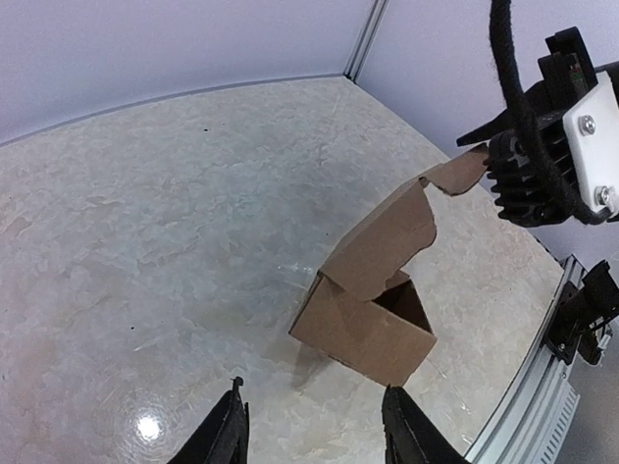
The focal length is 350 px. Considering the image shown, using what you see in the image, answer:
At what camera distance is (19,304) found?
10.60 inches

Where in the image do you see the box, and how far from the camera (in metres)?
[363, 335], 0.230 metres

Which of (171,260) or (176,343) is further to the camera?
(171,260)

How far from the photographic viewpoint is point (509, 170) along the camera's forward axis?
0.101m

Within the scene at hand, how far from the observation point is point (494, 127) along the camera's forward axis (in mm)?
184

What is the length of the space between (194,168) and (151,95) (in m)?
0.239

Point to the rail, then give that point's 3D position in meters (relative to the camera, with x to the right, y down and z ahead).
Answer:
(549,398), at (0.336, 0.233, 0.364)

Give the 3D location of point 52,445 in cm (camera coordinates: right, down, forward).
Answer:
(-22.4, 18.6, 20.2)

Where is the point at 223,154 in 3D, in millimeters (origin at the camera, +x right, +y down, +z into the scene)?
(-130, -117, 504)

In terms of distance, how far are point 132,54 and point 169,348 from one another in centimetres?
48.8

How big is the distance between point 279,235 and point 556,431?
470 mm

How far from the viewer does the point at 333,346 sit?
23.5 cm

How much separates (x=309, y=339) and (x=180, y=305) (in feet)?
0.539

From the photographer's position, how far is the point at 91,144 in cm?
44.3

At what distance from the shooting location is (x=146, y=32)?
0.476 metres

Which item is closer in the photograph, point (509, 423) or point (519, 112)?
point (519, 112)

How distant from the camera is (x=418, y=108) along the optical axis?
2.628ft

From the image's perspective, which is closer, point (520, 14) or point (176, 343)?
point (176, 343)

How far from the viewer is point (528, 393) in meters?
0.365
